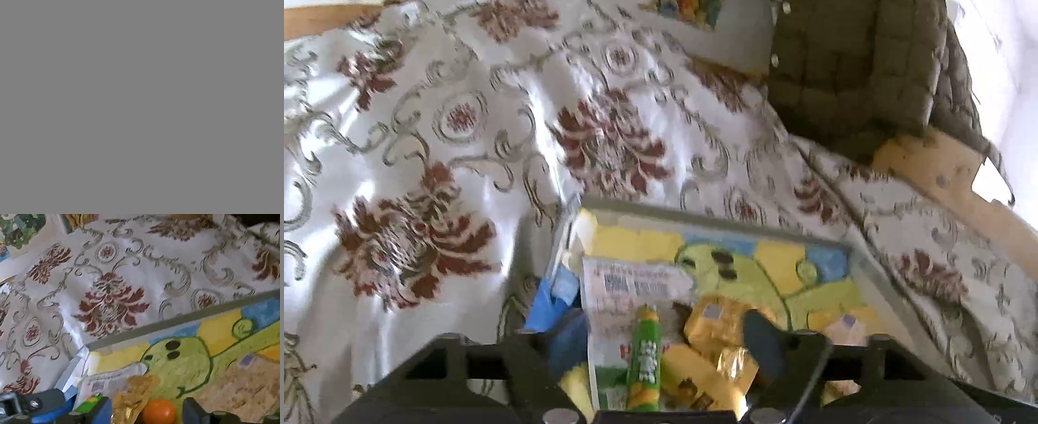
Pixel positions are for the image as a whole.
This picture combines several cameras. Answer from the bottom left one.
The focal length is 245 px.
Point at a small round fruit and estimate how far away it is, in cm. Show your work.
Location: (158, 414)
Endpoints: (141, 419), (176, 412)
Size in pixels = √((176 − 141)² + (419 − 412)²) = 36 px
Actual size ≈ 3.6 cm
Depth = focal length × actual size ÷ size in pixels = 245 × 3.6 ÷ 36 = 24.5 cm
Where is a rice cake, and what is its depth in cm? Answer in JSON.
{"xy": [250, 388], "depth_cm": 21.3}
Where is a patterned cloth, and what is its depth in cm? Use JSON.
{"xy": [111, 286], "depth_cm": 54.0}
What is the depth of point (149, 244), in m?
0.58
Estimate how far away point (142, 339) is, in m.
0.41
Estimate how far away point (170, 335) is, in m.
0.39
